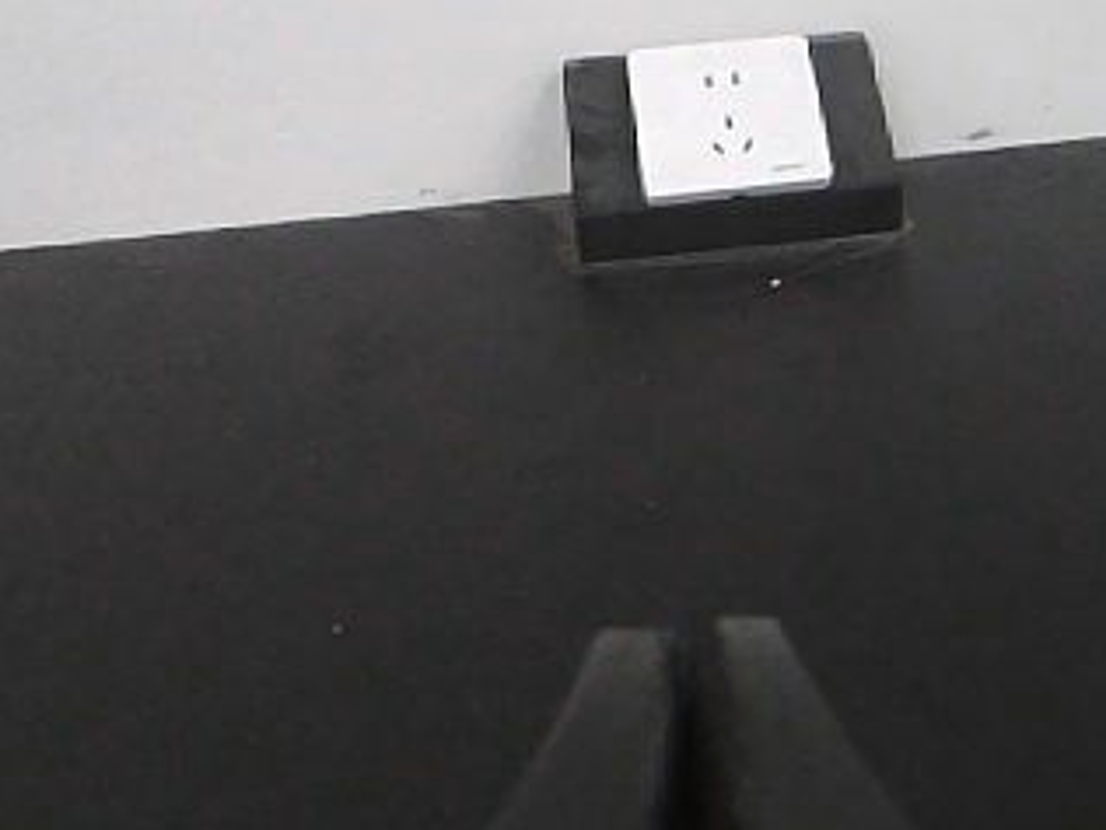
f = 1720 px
Please tell me how long the wall socket box at pixel (x=712, y=148) is. No need to be exact. Say it as you would aloud.

Fourteen centimetres

